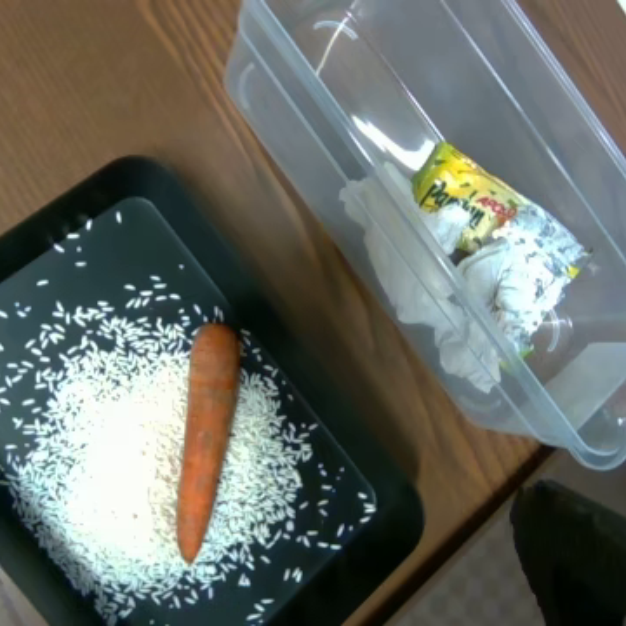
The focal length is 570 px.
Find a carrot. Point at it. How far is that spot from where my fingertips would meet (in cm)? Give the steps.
Where the fingertips would meet: pixel (237, 514), depth ≈ 9.5 cm
Carrot: pixel (214, 357), depth ≈ 31.1 cm
Ahead = object depth − fingertip depth = 31.1 − 9.5 = 21.6 cm
Right of the fingertips ≈ -1.5 cm
Down from the fingertips ≈ -1.0 cm
Total distance = √(ahead² + right² + down²) = √(21.6² + (-1.5)² + (-1.0)²) = 21.7 cm
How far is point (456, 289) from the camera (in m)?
0.28
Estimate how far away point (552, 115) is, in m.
0.32
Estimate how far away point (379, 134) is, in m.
0.38
